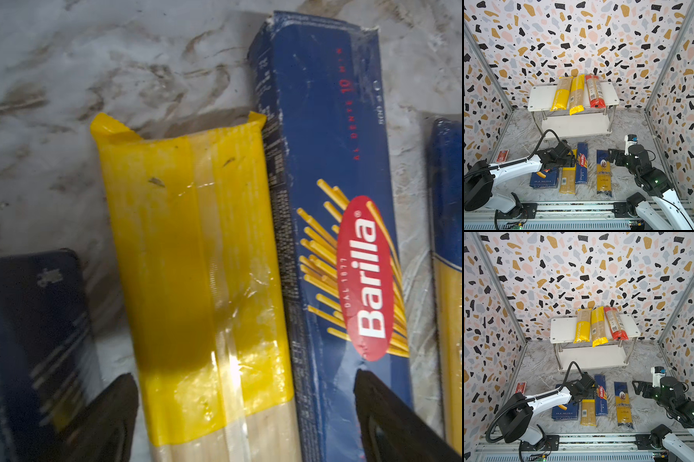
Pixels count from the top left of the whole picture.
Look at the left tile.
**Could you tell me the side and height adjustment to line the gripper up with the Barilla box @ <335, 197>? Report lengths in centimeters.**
right by 4.5 cm / up by 4.4 cm

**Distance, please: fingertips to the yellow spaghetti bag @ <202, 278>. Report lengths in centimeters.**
about 5.1 cm

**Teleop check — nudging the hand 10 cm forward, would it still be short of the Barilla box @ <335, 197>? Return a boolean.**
false

